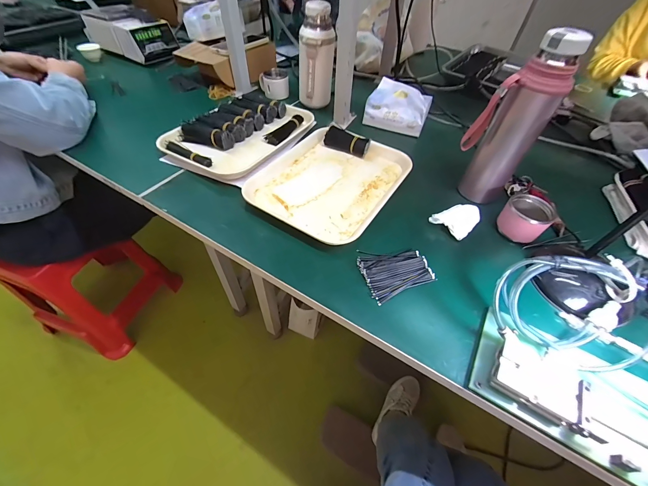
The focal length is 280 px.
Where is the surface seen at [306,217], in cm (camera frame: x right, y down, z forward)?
(-3.0, -4.4, 48.5)

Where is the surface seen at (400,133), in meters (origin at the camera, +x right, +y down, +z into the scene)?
(0.183, -0.261, 0.676)

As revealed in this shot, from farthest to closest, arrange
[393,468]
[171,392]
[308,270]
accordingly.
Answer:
[171,392], [393,468], [308,270]

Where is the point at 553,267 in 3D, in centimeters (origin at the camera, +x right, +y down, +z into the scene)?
(28.7, 3.1, 35.4)

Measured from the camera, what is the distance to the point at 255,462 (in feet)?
2.787

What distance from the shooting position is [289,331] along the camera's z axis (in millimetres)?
1123

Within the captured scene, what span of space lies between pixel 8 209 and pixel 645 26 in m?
2.015

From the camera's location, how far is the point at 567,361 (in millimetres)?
373

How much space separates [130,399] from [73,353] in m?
0.331

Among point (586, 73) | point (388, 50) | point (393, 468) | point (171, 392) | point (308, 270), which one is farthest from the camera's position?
point (586, 73)

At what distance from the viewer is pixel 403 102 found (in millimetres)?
652

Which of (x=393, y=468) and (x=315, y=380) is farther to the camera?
(x=315, y=380)

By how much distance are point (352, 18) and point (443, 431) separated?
114.9cm

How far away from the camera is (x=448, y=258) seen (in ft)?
1.484

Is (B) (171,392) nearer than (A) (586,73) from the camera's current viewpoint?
Yes

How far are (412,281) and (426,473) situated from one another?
329 millimetres

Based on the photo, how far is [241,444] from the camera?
87.5 centimetres

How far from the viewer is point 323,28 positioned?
2.072 ft

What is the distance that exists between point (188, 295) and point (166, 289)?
0.306 ft

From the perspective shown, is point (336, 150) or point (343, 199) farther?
point (336, 150)

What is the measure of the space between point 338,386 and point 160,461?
1.874 feet

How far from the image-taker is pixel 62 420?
92.3cm

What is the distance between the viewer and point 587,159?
0.651 m
